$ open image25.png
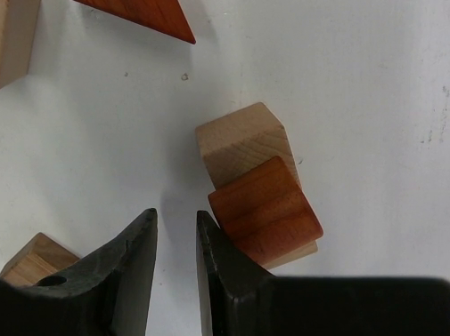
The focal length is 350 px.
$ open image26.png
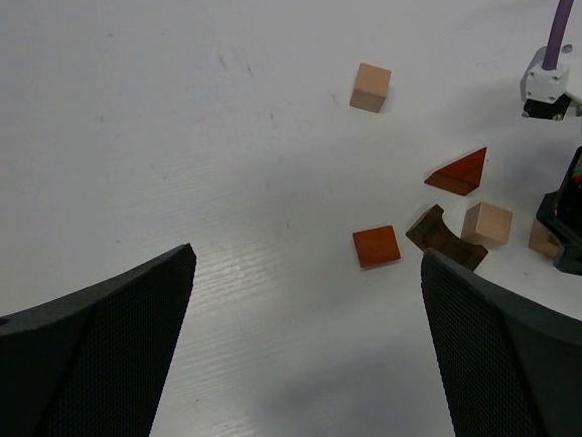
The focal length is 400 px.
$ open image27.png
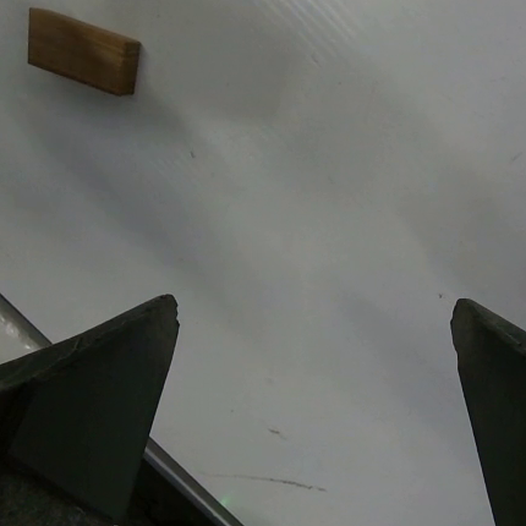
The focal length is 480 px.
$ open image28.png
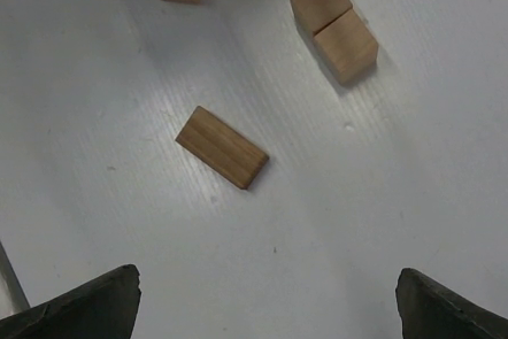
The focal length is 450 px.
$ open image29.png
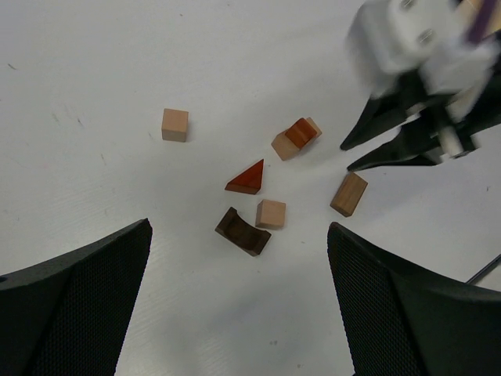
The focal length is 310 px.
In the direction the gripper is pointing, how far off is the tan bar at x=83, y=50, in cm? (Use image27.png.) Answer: 16.4
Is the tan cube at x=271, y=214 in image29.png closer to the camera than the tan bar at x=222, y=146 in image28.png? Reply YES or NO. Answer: NO
